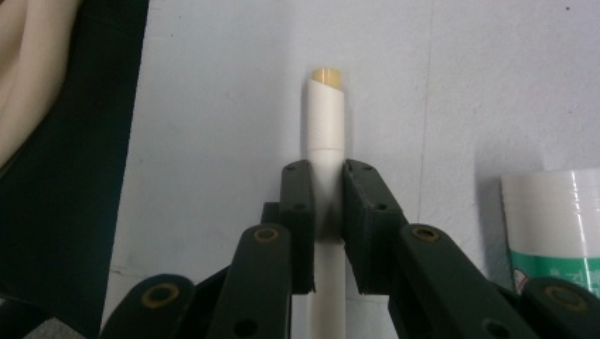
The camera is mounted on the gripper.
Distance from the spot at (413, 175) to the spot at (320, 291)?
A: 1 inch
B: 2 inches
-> B: 2 inches
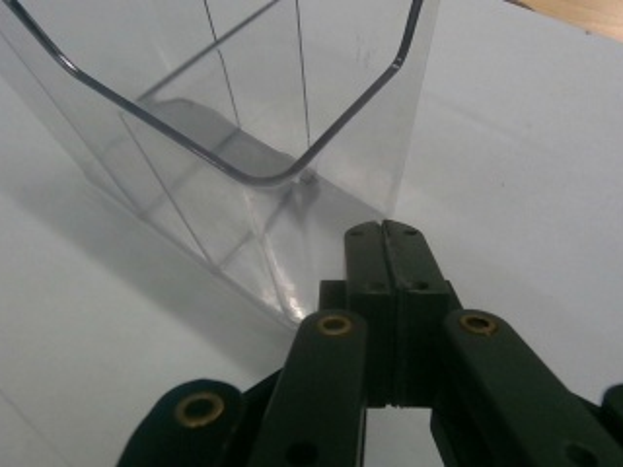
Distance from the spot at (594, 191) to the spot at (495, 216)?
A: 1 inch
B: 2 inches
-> B: 2 inches
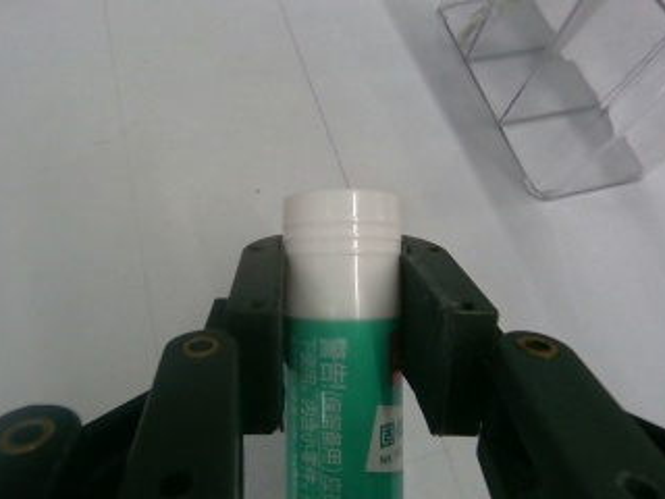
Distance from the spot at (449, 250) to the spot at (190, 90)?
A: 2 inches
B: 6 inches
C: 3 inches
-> B: 6 inches
